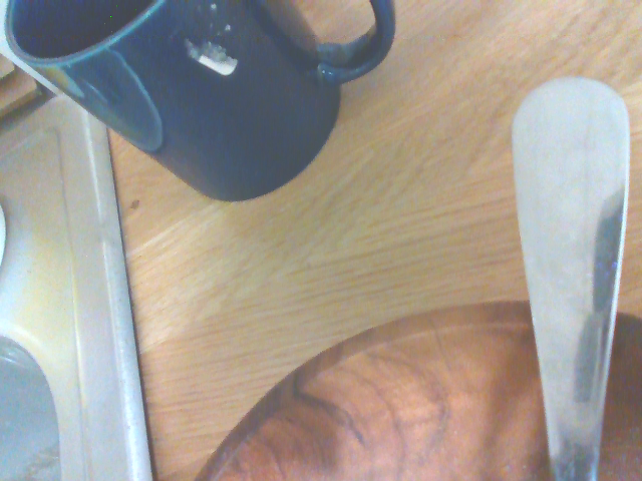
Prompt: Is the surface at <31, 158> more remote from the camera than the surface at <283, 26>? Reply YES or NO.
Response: YES

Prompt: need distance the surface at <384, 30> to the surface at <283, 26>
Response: Best guess: 1.4 inches.

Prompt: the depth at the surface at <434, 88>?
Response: 8.9 inches or so.

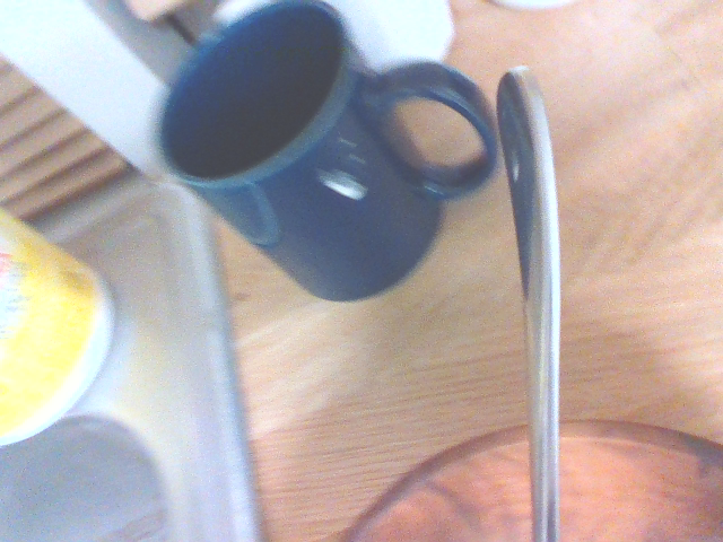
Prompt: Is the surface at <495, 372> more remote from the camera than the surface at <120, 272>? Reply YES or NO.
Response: NO

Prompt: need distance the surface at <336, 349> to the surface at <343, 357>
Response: Best guess: 0.2 inches.

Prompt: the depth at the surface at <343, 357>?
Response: 11.2 inches or so.

